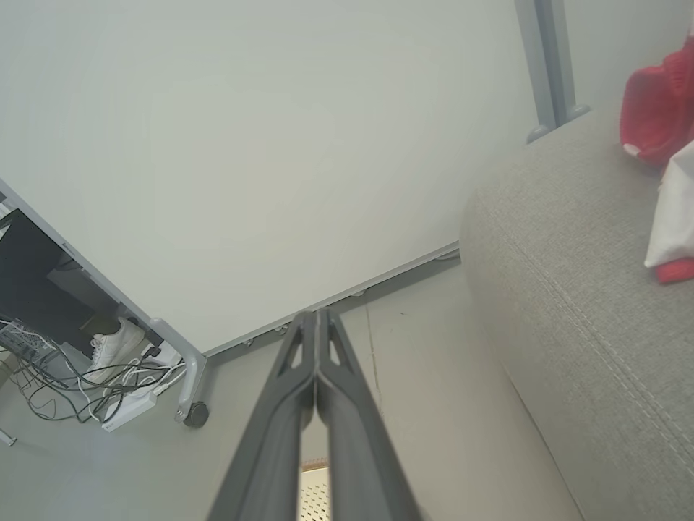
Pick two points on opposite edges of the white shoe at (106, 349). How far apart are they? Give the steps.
Physical span ≈ 14.3 cm
Endpoints: (92, 339), (123, 360)
Span in the image = √((123 - 92)² + (360 - 339)²) = 37 px
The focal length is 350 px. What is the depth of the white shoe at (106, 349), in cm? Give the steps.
Depth = focal length × physical span / span in the image = 350 × 14.3 / 37 = 135.3 cm
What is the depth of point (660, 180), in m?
0.260
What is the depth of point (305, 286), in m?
0.869
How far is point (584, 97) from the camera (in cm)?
62.6
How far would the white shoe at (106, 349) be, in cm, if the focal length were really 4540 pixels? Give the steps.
Depth = focal length × physical span / span in the image = 4540 × 14.3 / 37 = 1754.6 cm
